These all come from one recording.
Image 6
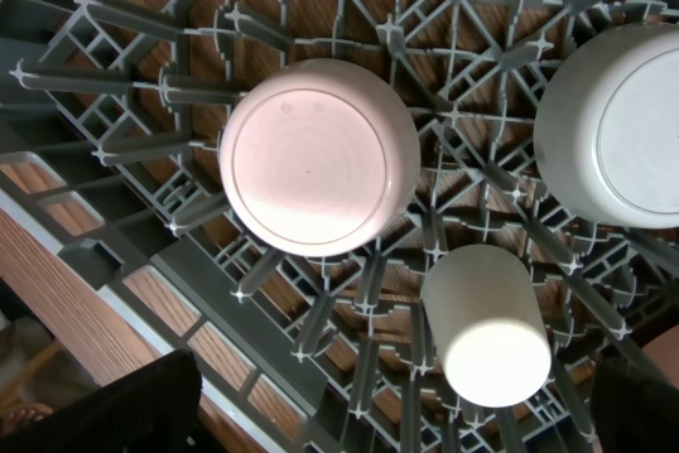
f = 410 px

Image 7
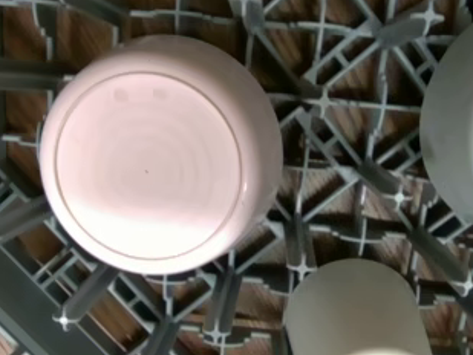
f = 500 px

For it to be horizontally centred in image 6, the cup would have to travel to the left.
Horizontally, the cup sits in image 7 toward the left.
